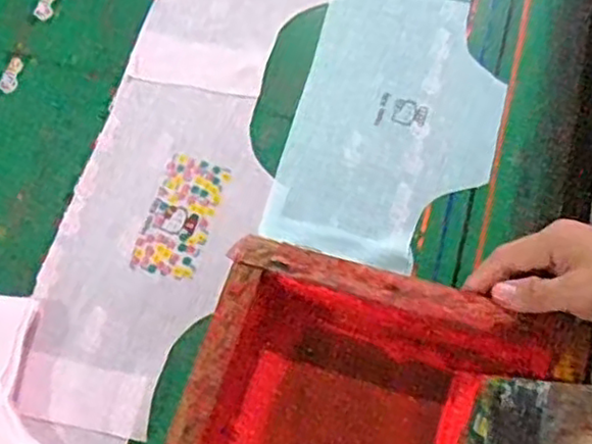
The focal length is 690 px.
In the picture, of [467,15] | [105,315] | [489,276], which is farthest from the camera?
[467,15]

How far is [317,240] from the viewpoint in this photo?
544mm

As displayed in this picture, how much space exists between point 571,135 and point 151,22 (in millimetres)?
378

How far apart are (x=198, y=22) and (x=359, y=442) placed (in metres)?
0.378

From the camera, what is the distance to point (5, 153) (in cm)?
60.3

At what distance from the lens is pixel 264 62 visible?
1.963ft

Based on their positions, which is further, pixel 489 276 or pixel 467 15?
pixel 467 15

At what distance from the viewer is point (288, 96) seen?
593 millimetres

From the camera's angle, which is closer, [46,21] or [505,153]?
[505,153]

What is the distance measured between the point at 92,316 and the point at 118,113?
0.173 m

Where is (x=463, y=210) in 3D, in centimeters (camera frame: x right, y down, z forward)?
(13.6, -0.9, 54.6)

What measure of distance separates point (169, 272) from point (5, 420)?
0.151 m

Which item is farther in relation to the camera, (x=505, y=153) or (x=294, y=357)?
(x=505, y=153)

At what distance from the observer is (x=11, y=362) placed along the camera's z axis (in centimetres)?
52.7

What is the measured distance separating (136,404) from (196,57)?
290 millimetres

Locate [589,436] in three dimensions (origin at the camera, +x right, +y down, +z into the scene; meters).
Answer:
(0.174, 0.127, 0.393)

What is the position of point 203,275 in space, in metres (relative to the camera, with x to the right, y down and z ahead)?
(-0.068, 0.041, 0.541)

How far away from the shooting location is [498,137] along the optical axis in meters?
0.560

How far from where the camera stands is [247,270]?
49.3 cm

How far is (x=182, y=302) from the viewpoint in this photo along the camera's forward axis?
1.753ft

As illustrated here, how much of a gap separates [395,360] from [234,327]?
120 millimetres

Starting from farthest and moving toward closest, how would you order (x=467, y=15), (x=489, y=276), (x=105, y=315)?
(x=467, y=15), (x=105, y=315), (x=489, y=276)

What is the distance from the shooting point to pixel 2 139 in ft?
1.989
